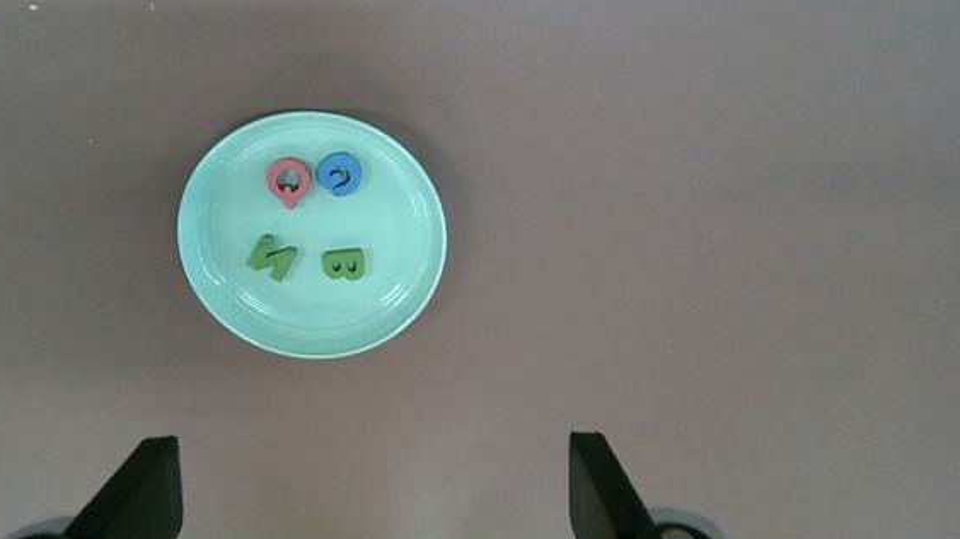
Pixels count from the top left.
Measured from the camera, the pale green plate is 528 mm away.
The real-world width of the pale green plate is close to 198 mm.
